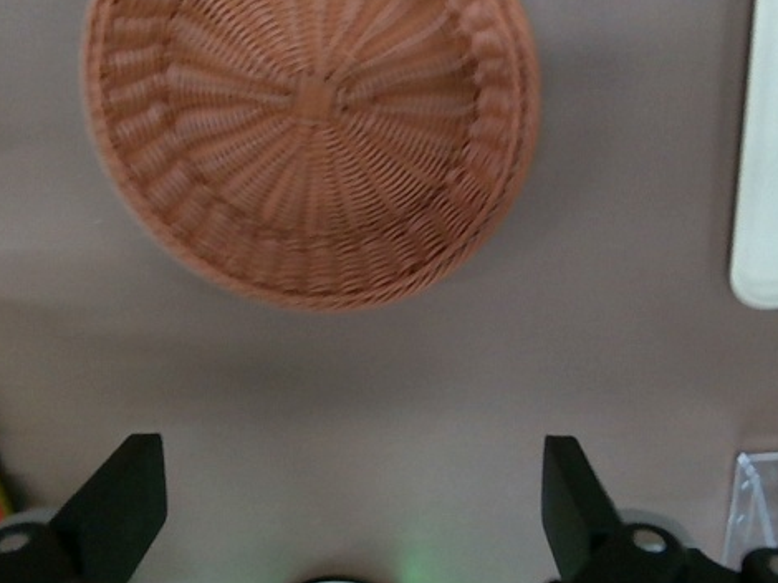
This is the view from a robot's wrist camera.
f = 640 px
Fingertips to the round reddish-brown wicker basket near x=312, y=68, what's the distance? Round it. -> 33 centimeters
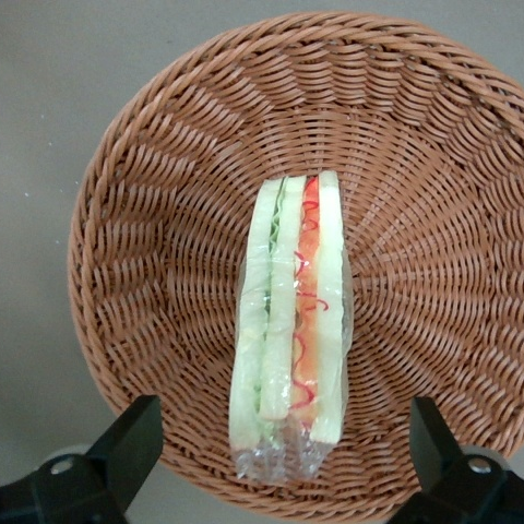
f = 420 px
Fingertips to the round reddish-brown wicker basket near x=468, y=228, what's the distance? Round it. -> 17 centimeters
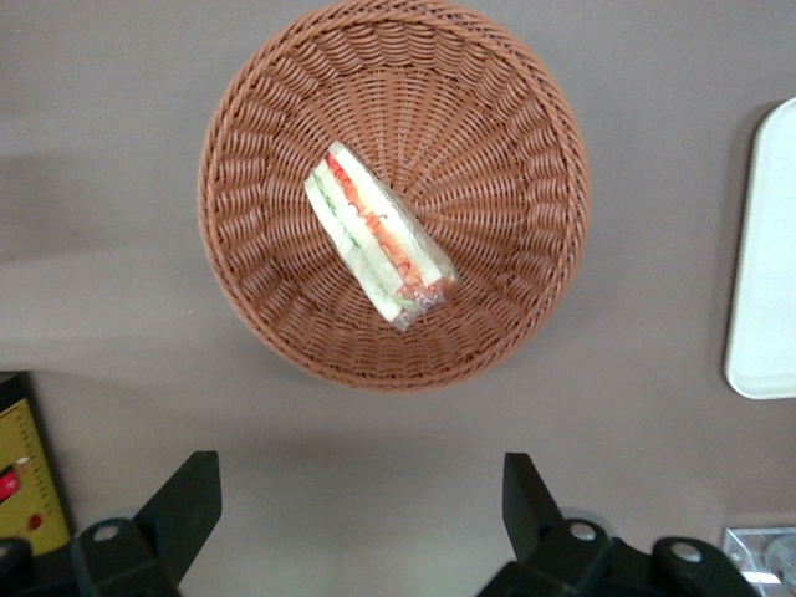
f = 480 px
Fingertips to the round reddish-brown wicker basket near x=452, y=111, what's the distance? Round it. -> 30 centimeters
